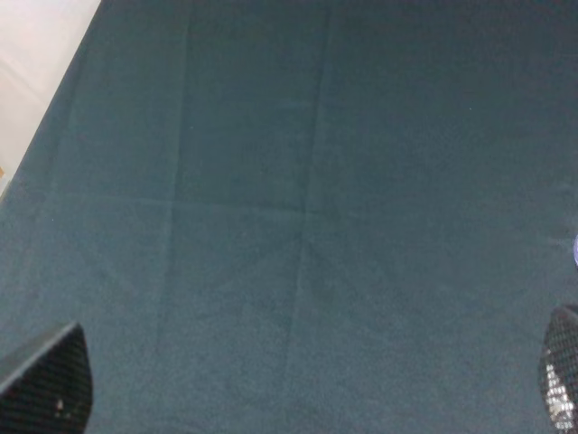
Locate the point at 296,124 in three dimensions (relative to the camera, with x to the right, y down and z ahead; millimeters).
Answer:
(7, -75, 460)

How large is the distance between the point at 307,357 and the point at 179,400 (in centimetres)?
8.3

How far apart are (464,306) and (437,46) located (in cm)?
26.0

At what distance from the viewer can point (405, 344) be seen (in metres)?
0.36

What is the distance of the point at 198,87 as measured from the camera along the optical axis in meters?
0.48

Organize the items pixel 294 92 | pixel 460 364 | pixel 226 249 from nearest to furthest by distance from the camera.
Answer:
1. pixel 460 364
2. pixel 226 249
3. pixel 294 92

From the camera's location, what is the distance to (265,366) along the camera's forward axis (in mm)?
351

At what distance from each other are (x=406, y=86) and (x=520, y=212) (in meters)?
0.15

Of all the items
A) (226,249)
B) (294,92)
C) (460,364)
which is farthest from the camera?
(294,92)

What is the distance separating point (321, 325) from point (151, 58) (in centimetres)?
29.2

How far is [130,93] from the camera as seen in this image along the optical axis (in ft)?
1.56

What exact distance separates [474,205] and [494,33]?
20.3cm

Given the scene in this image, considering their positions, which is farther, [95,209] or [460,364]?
[95,209]

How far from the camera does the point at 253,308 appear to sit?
1.218 ft

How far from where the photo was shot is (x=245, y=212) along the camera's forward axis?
0.41m

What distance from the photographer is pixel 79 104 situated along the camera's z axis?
468 millimetres

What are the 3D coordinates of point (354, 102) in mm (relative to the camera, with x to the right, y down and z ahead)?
(57, -96, 474)

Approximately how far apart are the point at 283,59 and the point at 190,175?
0.15 m

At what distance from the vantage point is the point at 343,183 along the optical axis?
0.43m

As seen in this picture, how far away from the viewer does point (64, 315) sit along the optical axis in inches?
14.45

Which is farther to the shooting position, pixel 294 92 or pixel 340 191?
pixel 294 92

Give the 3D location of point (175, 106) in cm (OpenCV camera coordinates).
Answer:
(-9.6, -9.2, 46.8)

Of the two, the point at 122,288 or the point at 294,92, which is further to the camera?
the point at 294,92
